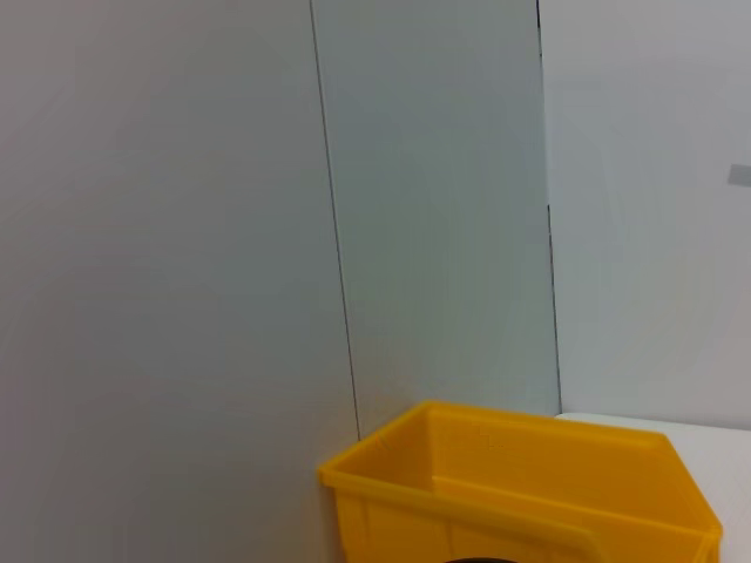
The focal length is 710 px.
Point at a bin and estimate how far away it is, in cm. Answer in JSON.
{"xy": [454, 481], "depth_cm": 56.0}
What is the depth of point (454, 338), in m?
0.625
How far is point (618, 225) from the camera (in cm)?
77.3
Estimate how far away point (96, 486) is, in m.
0.329
